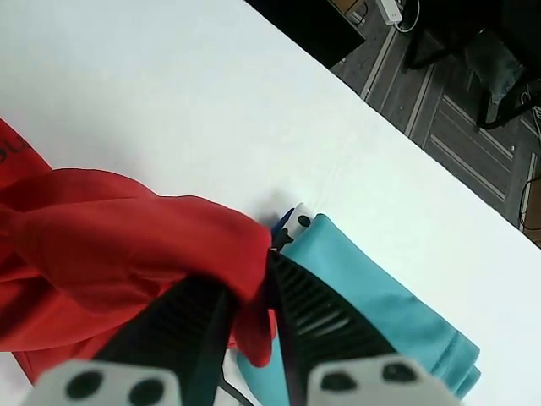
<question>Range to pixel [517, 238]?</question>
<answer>I'd estimate 48.9 cm.</answer>
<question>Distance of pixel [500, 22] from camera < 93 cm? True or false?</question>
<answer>False</answer>
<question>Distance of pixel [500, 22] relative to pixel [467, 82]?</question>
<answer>Best guess: 59.8 cm.</answer>
